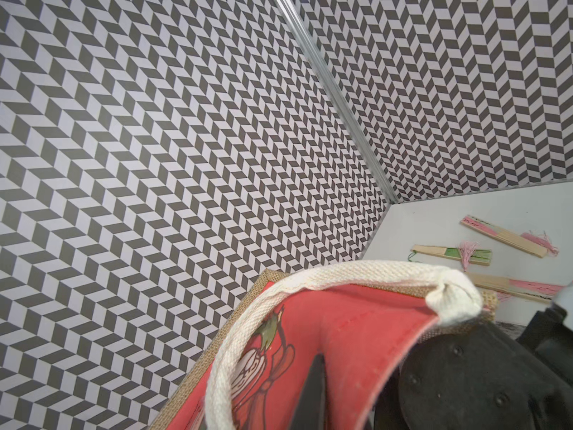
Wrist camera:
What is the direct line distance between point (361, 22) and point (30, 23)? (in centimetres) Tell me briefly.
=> Close to 61.4cm.
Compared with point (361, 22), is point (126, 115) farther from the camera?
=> No.
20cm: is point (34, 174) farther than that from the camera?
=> Yes.
